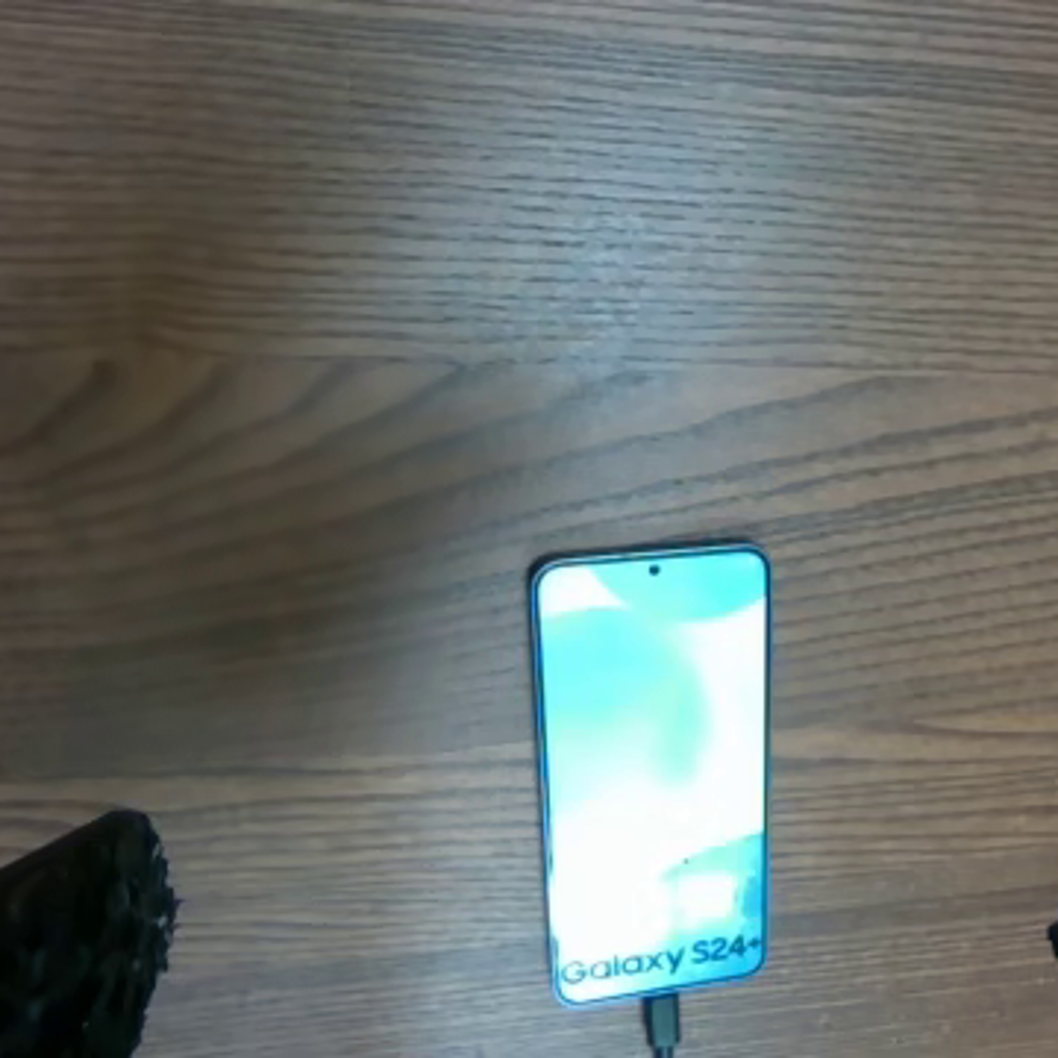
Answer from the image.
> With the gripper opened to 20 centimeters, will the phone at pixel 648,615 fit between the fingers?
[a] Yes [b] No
a
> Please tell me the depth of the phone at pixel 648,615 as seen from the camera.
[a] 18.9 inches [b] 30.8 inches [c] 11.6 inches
c
